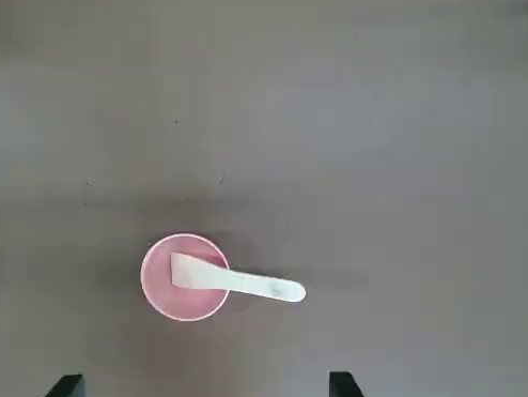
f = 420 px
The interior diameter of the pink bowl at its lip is 10.6 cm.
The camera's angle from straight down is 6°.
